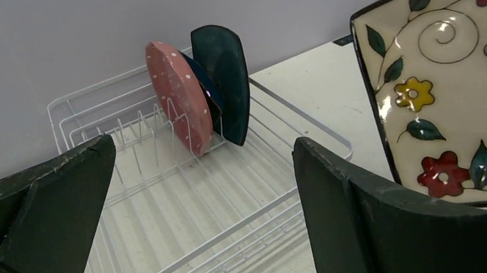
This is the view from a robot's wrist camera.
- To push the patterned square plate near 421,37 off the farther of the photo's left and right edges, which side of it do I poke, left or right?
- Right.
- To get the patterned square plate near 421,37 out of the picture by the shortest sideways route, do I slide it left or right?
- Right.
